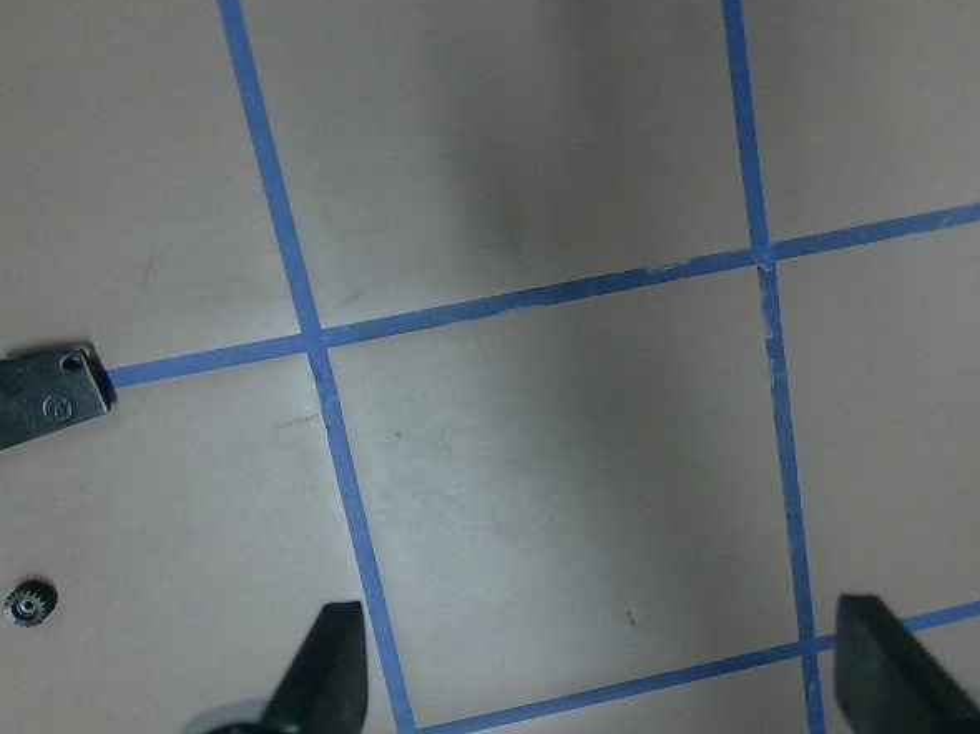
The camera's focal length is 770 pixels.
The small black toothed bearing gear closer than 7 inches to the fingertips? Reply YES or NO.
Answer:
NO
